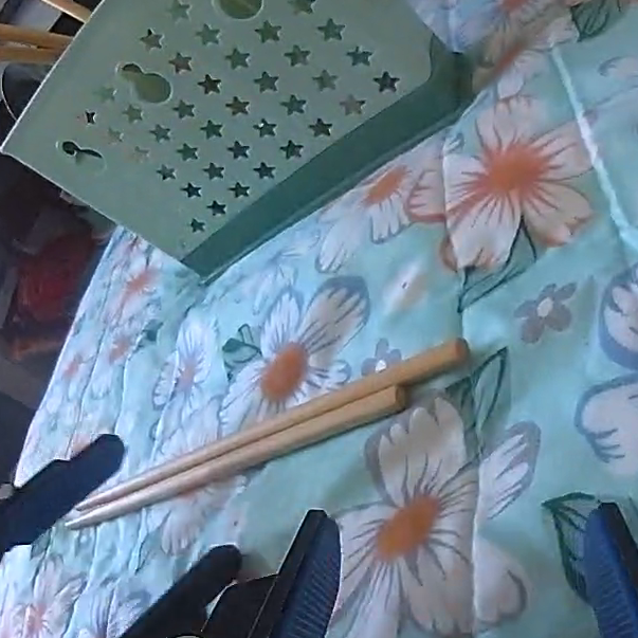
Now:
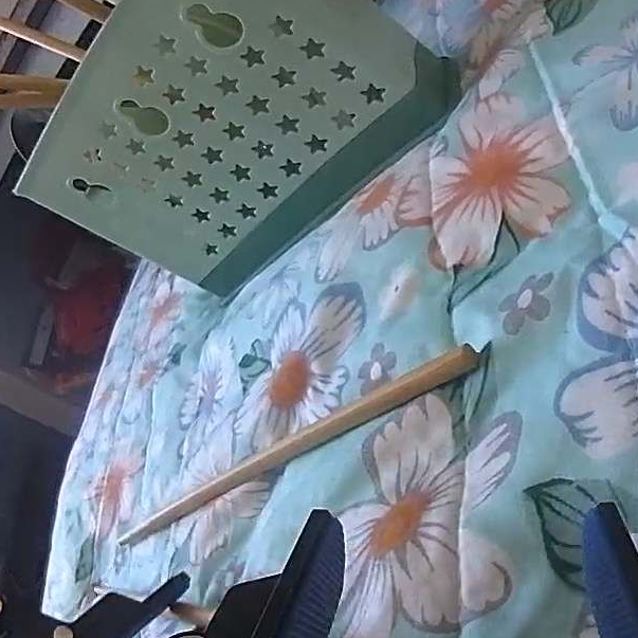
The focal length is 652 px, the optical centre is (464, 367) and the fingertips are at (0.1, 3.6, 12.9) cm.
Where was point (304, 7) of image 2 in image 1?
out of view
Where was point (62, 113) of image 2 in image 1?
[61, 72]
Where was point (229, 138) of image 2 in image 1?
[231, 113]
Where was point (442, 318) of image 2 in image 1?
[451, 319]
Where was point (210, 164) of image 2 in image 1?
[208, 138]
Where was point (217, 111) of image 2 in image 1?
[223, 84]
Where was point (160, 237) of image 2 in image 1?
[146, 209]
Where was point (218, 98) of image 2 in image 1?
[226, 71]
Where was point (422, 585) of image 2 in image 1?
[433, 593]
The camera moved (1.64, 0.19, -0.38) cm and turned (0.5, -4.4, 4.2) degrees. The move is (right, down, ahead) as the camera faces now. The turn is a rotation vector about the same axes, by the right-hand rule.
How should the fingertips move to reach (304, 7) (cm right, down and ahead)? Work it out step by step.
Same point in image 1: out of view, so can't triangulate
Depth by eye ≈ 20.8 cm
Right of the camera ≈ -5.9 cm
Down from the camera ≈ -13.2 cm
From the fingertips = (right, down, depth) − fingertips = (-5.9, -13.2, 20.8) − (0.1, 3.6, 12.9) = (-6.0, -16.8, 7.9) cm
Between the fingers? no
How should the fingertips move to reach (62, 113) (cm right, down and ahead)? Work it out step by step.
Same point in image 1: (61, 72)
Lens distortion: too large to triangulate
Depth by eye ≈ 22.8 cm
Right of the camera ≈ -17.4 cm
Down from the camera ≈ -11.0 cm
From the fingertips = (right, down, depth) − fingertips = (-17.4, -11.0, 22.8) − (0.1, 3.6, 12.9) = (-17.5, -14.6, 9.9) cm
Between the fingers? no
